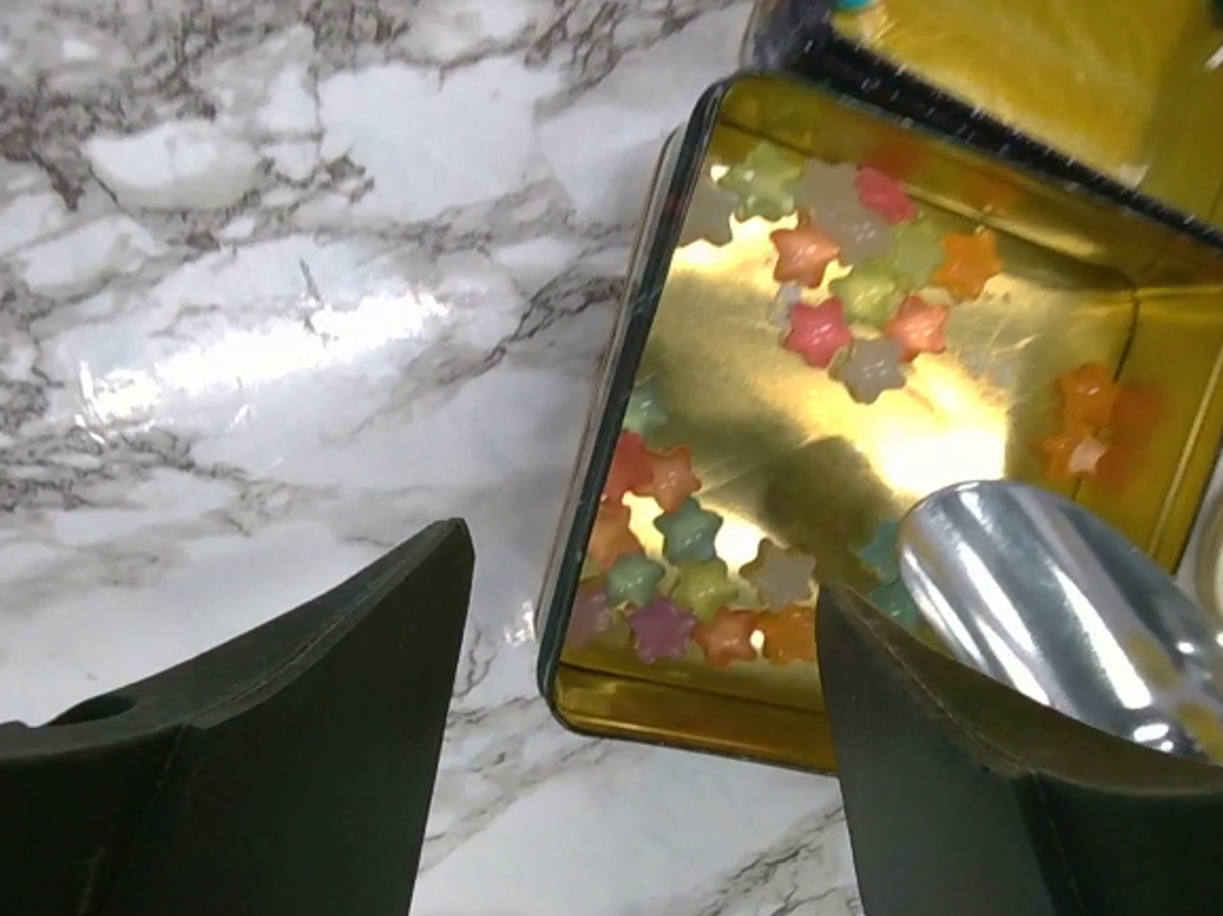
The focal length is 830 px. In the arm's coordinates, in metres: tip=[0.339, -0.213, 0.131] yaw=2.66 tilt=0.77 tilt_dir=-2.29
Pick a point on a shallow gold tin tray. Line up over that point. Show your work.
Shallow gold tin tray: at (800, 464)
Spot straight below the gripper: (595, 546)
Error right in the picture ≈ 0.071 m
Error up in the picture ≈ 0.016 m
Picture right, in the arm's axes = (cos(yaw), sin(yaw)) = (cos(2.66), sin(2.66)) = (-0.886, 0.463)
Picture up, in the arm's axes = (-sin(yaw), cos(yaw)) = (-0.463, -0.886)
Move = error right × picture right + error up × picture up = 0.071 × (-0.886, 0.463) + 0.016 × (-0.463, -0.886) = (-0.070, 0.019) m
Target = tip + move = (0.339, -0.213) + (-0.070, 0.019) = (0.269, -0.194) m
Distance to move = √((-0.070)² + 0.019²) = 0.073 m
Lined up to begin with (within 0.02 m)? 0.073 ≥ 0.02, so no
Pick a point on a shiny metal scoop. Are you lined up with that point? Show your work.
Shiny metal scoop: at (1031, 587)
Spot straight below the gripper: (595, 546)
Error right in the picture ≈ 0.110 m
Error up in the picture ≈ -0.011 m
Picture right, in the arm's axes = (cos(yaw), sin(yaw)) = (cos(2.66), sin(2.66)) = (-0.886, 0.463)
Picture up, in the arm's axes = (-sin(yaw), cos(yaw)) = (-0.463, -0.886)
Move = error right × picture right + error up × picture up = 0.110 × (-0.886, 0.463) + (-0.011) × (-0.463, -0.886) = (-0.092, 0.061) m
Target = tip + move = (0.339, -0.213) + (-0.092, 0.061) = (0.247, -0.152) m
Distance to move = √((-0.092)² + 0.061²) = 0.110 m
Lined up (within 0.02 m)? 0.110 ≥ 0.02, so no
